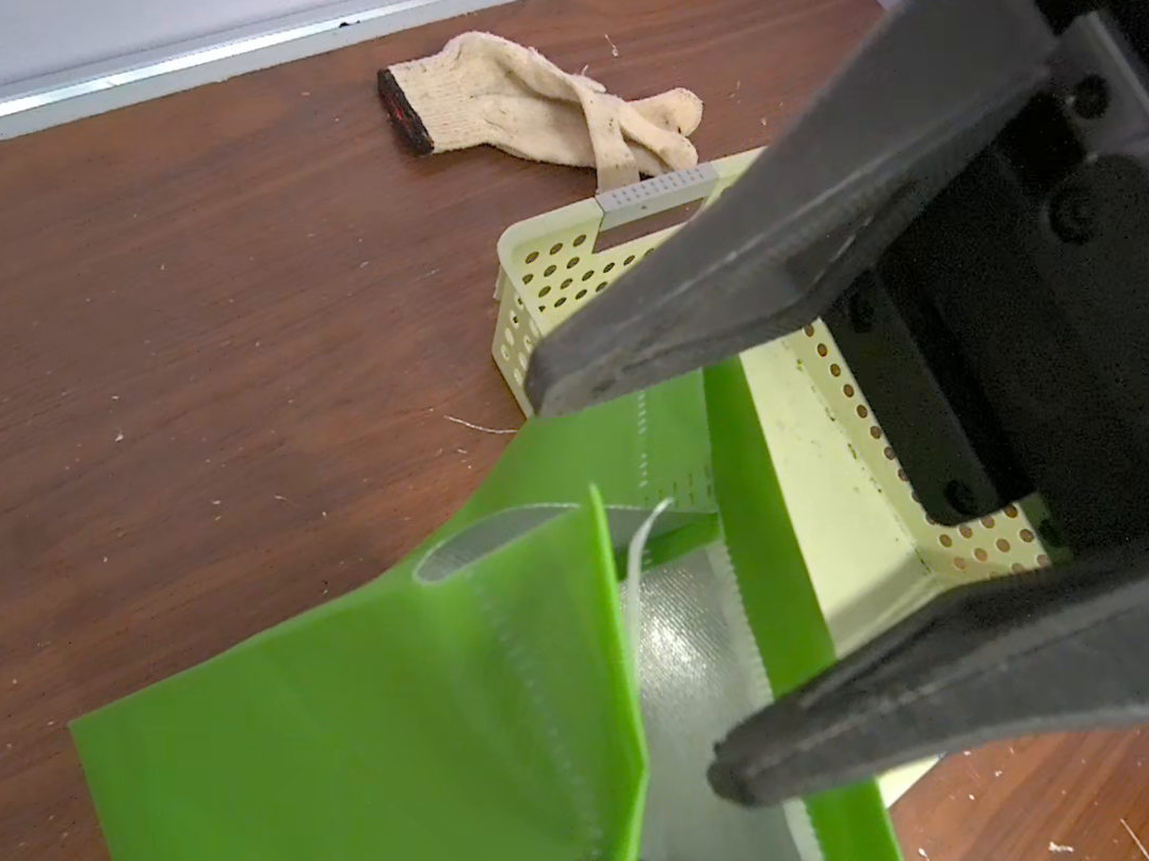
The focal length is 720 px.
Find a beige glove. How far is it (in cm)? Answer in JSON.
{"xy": [483, 91], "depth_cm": 46.9}
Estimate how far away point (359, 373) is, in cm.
39.0
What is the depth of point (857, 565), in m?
0.44
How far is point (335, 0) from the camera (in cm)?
47.3
